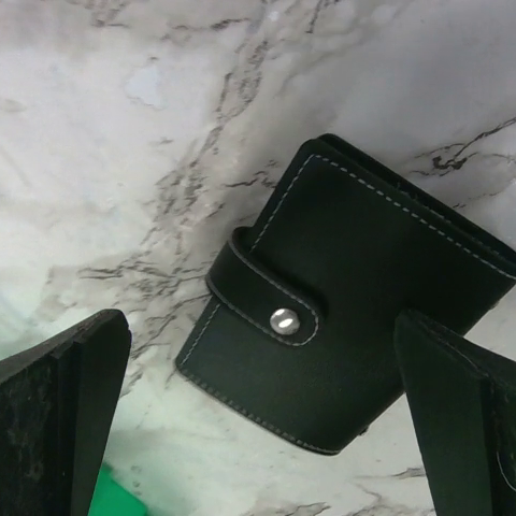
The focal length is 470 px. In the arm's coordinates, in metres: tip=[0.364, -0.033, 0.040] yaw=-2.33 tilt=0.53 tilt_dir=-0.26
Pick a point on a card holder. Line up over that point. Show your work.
Card holder: pixel (355, 252)
Spot straight below the gripper: (262, 315)
Error right in the image ~ 0.028 m
Error up in the image ~ 0.024 m
Image right, in the arm's axes = (cos(yaw), sin(yaw)) = (cos(-2.33), sin(-2.33)) = (-0.688, -0.725)
Image up, in the arm's axes = (-sin(yaw), cos(yaw)) = (0.725, -0.688)
Move = error right * image right + error up * image up = 0.028 * (-0.688, -0.725) + 0.024 * (0.725, -0.688) = (-0.002, -0.037) m
Goal = tip + move = (0.364, -0.033) + (-0.002, -0.037) = (0.362, -0.070) m
Length of the move = sqrt((-0.002)**2 + (-0.037)**2) = 0.037 m
Lined up to begin with (within 0.02 m)? 0.037 >= 0.02, so no
